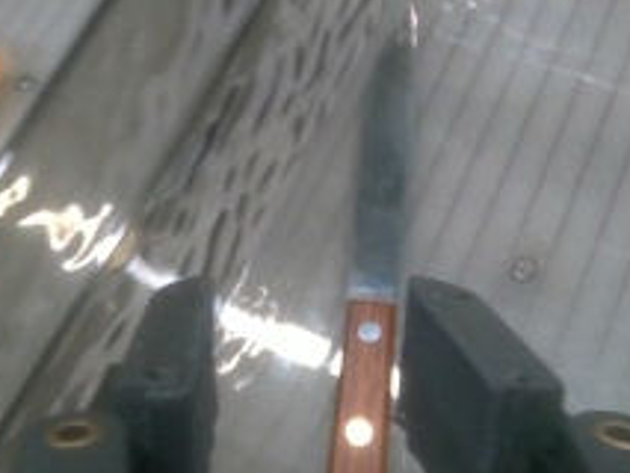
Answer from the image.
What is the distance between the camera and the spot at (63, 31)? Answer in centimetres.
24.2
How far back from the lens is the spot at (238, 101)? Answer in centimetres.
14.6
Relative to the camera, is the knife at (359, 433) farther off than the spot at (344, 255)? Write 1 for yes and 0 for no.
0
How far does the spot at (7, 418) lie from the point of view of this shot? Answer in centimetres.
9.5
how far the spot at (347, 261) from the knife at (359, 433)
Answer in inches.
2.1
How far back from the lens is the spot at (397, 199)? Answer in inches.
7.8
